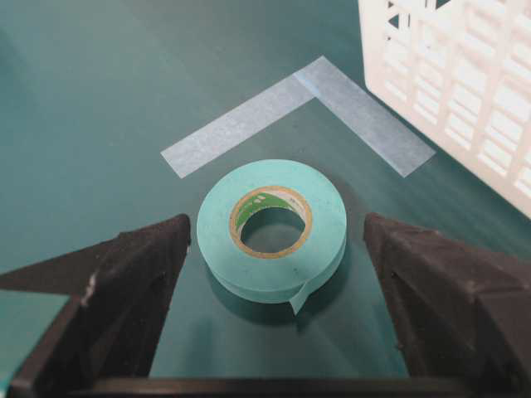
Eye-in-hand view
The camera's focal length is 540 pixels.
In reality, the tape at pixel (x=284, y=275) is 5.4 centimeters wide.
